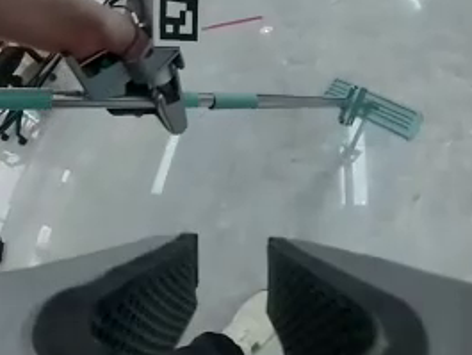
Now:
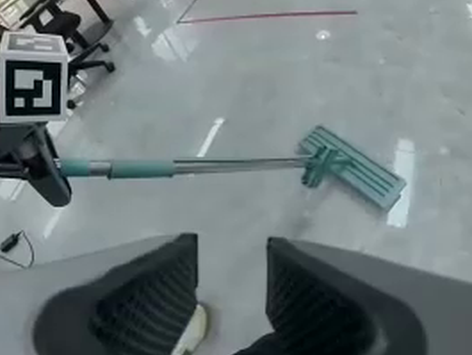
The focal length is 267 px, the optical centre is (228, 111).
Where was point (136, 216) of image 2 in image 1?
[87, 248]
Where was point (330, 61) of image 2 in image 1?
[242, 69]
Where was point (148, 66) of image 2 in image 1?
hidden
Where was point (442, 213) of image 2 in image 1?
[354, 199]
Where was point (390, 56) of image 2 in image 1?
[297, 54]
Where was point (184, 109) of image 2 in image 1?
[117, 139]
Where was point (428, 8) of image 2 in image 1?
out of view
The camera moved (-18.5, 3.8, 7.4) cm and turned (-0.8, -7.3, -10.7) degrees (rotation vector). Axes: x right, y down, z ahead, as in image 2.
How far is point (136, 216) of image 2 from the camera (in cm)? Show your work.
Match in image 1: (87, 248)
Lens distortion: too large to triangulate
Depth by eye ~ 92.4 cm
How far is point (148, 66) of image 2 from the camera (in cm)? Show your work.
Match in image 1: hidden, so can't triangulate
Depth by eye ~ 153.6 cm
